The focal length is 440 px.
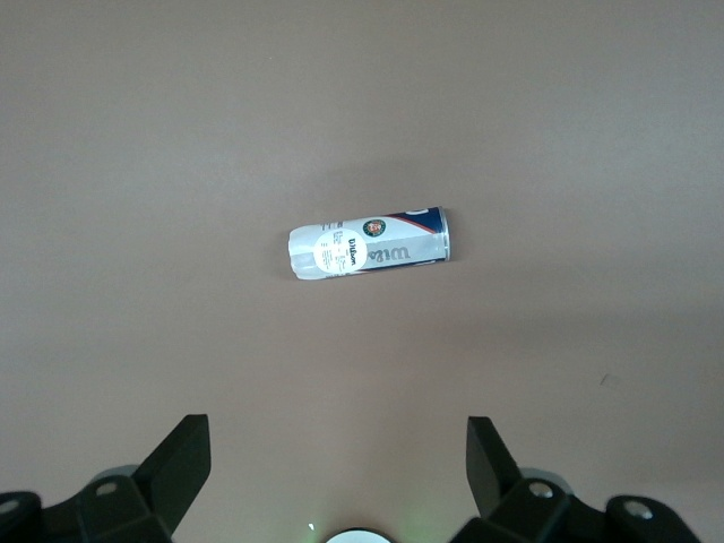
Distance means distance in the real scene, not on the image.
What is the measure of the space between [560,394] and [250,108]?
24.61 inches

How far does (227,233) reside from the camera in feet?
2.120

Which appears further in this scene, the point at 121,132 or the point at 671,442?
the point at 671,442

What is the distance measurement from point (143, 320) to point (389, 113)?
0.482 meters

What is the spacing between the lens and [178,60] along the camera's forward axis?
60.9 centimetres

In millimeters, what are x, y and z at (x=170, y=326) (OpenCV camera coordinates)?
(-301, 77, 672)

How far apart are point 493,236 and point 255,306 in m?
0.368

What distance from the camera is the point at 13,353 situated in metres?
0.687

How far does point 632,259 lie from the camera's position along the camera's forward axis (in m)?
0.633

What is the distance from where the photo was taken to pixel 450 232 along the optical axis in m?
0.636

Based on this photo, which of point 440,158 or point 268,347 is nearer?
point 440,158

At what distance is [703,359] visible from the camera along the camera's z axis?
25.72 inches

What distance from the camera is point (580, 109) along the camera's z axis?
0.602 meters

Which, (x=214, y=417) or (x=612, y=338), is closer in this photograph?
(x=612, y=338)

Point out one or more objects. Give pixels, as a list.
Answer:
- clear ball can [368, 247]

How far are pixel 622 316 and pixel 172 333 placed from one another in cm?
68.1

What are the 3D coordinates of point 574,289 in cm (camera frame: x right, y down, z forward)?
(30.7, 1.9, 64.3)

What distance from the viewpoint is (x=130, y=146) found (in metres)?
0.630
